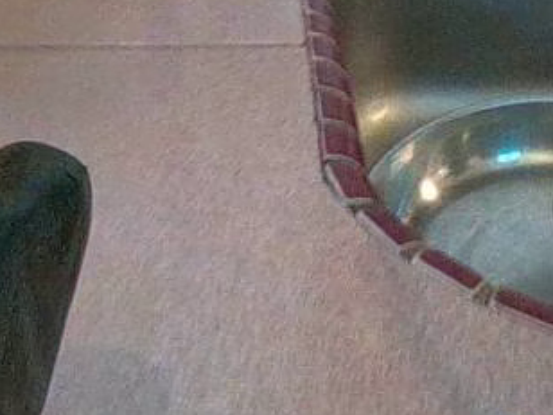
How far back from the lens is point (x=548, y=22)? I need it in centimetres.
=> I'd say 44.9 cm.
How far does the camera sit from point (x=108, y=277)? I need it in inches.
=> Point (x=108, y=277) sits about 7.0 in away.
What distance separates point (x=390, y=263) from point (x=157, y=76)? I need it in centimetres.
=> They're about 11.4 cm apart.
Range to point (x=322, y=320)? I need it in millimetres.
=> About 167 mm from the camera.
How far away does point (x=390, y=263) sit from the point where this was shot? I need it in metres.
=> Approximately 0.181 m.
